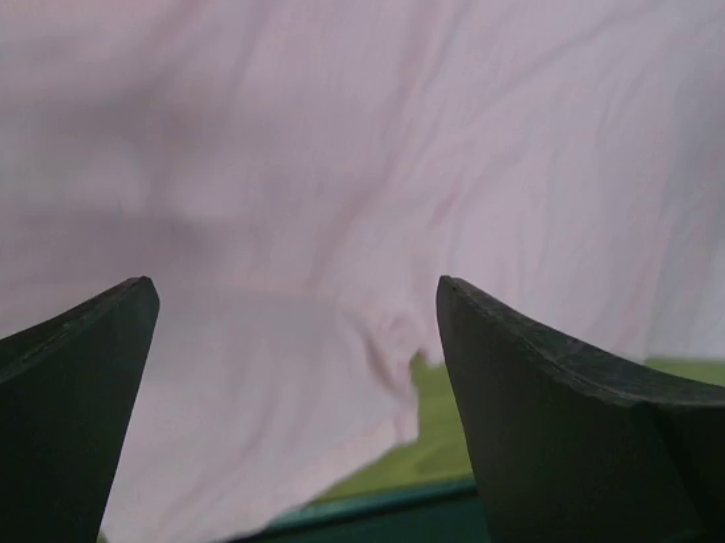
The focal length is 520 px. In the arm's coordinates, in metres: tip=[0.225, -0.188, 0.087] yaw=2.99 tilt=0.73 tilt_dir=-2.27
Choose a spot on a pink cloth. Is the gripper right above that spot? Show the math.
Pink cloth: pixel (290, 112)
Going straight down, the gripper lands at: (221, 223)
Gap right in the picture ≈ 0.032 m
Gap up in the picture ≈ 0.045 m
Picture right, in the arm's axes = (cos(yaw), sin(yaw)) = (cos(2.99), sin(2.99)) = (-0.989, 0.151)
Picture up, in the arm's axes = (-sin(yaw), cos(yaw)) = (-0.151, -0.989)
Move = gap right × picture right + gap up × picture up = 0.032 × (-0.989, 0.151) + 0.045 × (-0.151, -0.989) = (-0.038, -0.040) m
New position = tip + move = (0.225, -0.188) + (-0.038, -0.040) = (0.187, -0.228) m
Length of the move = √((-0.038)² + (-0.040)²) = 0.055 m
Lined up (within 0.02 m)? 0.055 ≥ 0.02, so no
